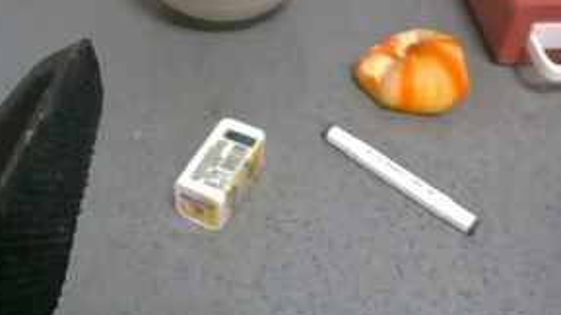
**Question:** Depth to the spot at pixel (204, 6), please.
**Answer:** 0.602 metres

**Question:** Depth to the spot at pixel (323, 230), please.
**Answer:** 0.509 metres

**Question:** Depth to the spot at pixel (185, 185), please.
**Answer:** 0.483 metres

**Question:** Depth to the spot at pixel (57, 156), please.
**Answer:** 0.100 metres

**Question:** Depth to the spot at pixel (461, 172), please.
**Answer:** 0.551 metres

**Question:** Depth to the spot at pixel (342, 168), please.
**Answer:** 0.548 metres

